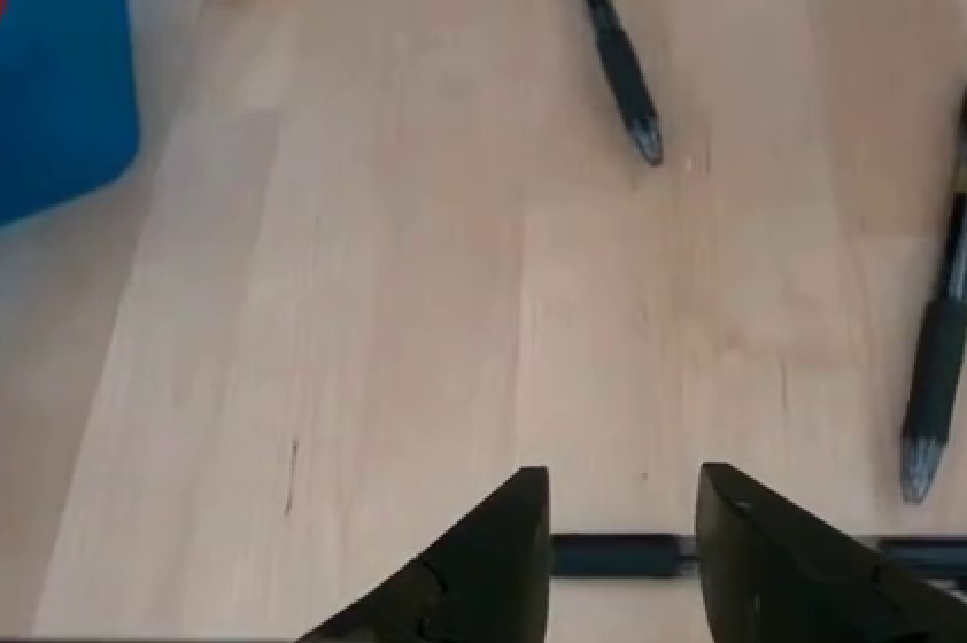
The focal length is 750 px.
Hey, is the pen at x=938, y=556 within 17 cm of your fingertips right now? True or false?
True.
